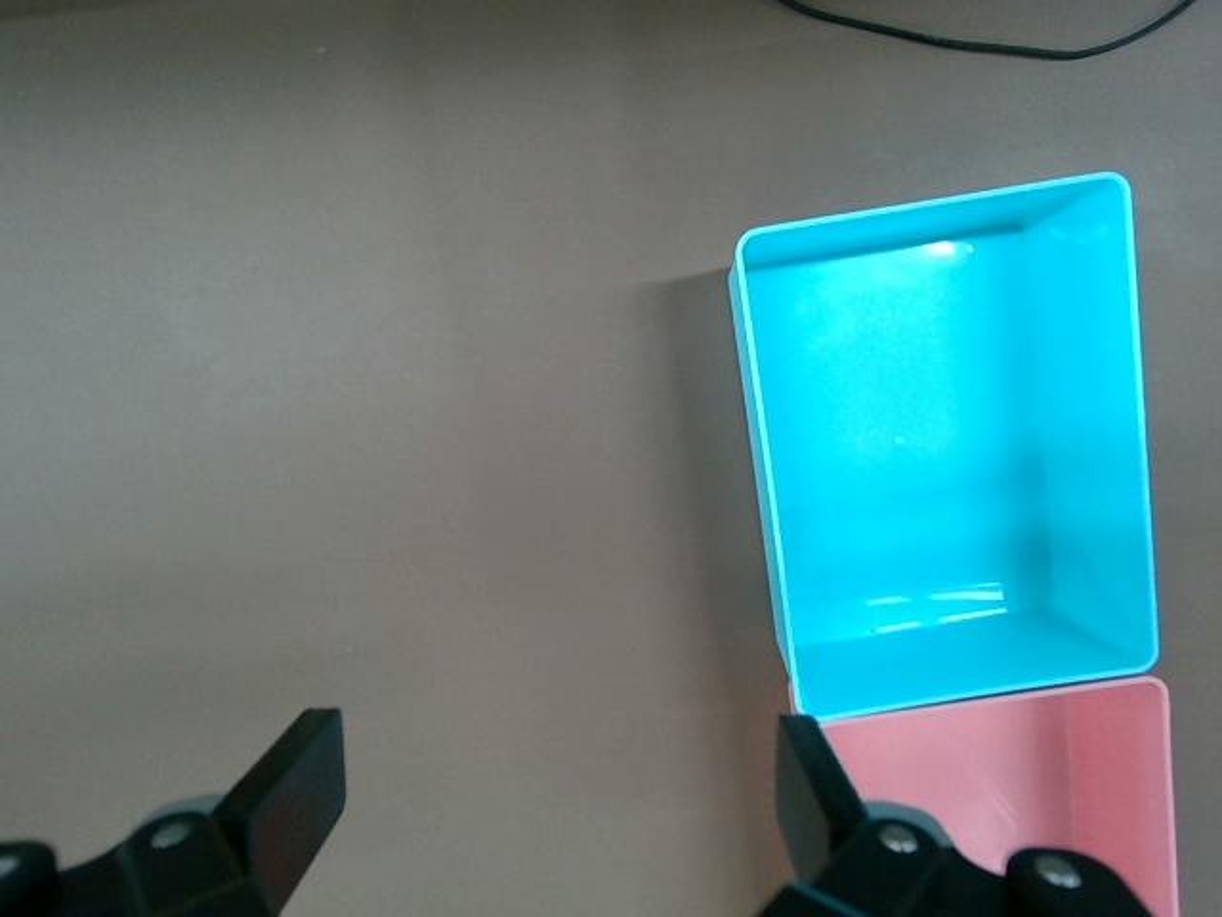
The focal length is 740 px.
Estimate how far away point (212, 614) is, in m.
0.577
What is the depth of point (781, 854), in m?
0.601
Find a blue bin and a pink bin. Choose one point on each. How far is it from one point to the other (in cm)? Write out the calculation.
Blue bin: at (940, 352), depth ~ 54.9 cm
Pink bin: at (1062, 765), depth ~ 58.9 cm
Offset across the image ~ 34.6 cm
Depth offset = 58.9 - 54.9 = 4.0 cm
Distance = sqrt(offset across the image**2 + depth offset**2) = sqrt(34.6**2 + 4.0**2) = 34.8 cm
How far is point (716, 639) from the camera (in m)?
0.578
